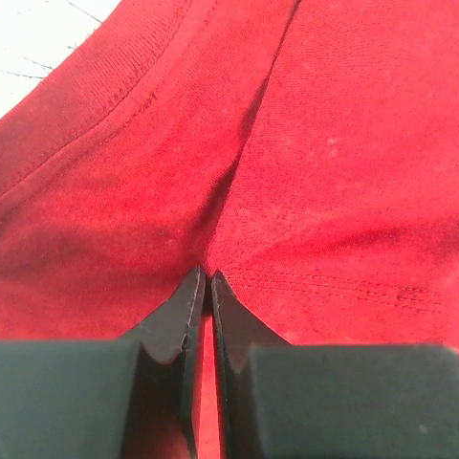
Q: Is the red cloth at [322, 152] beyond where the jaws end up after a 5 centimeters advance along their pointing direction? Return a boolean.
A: false
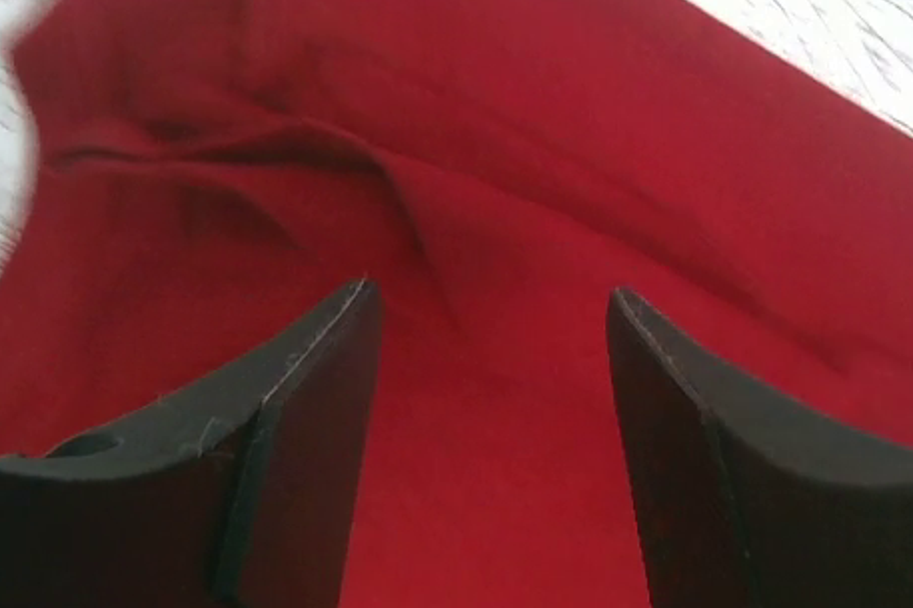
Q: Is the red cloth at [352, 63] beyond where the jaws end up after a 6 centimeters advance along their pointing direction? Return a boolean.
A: true
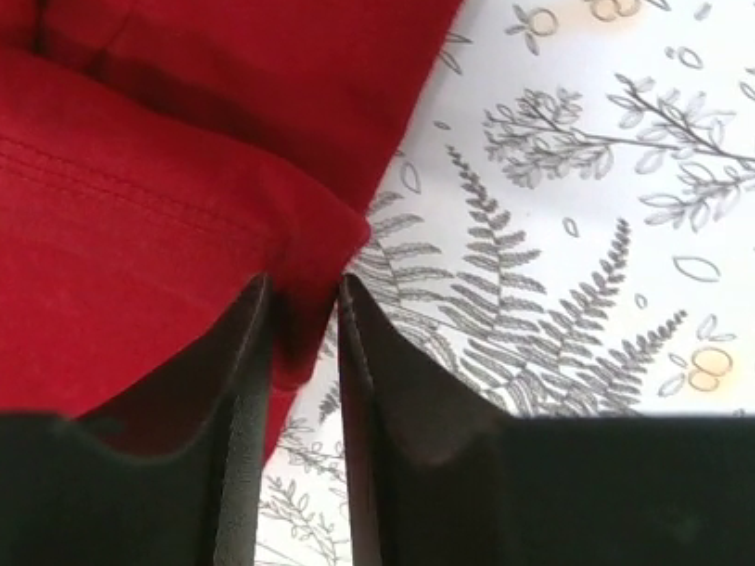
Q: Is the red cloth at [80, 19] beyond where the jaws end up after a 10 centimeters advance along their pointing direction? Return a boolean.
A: false
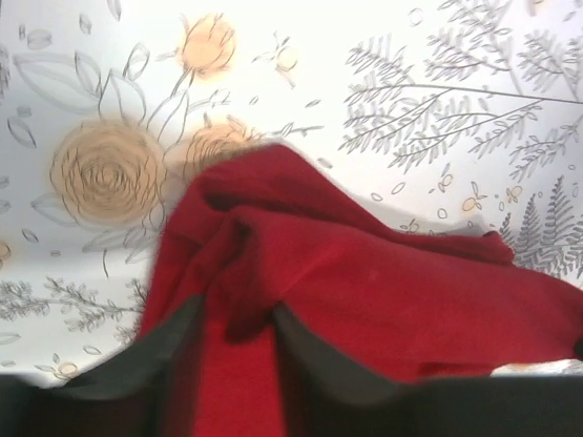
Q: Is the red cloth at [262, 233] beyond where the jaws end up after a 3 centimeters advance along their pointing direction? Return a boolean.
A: false
